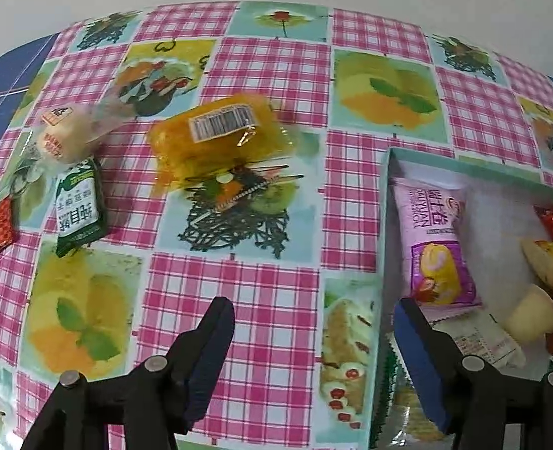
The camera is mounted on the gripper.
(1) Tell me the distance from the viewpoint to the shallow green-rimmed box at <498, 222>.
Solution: 21.8 centimeters.
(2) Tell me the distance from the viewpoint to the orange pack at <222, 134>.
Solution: 20.7 centimeters.
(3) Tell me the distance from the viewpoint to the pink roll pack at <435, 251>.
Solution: 17.2 centimeters.
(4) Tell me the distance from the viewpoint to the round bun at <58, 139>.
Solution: 20.7 centimeters.
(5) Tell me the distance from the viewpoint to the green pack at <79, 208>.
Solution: 20.4 centimeters.
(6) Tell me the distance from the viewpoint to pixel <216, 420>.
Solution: 16.9 centimeters.
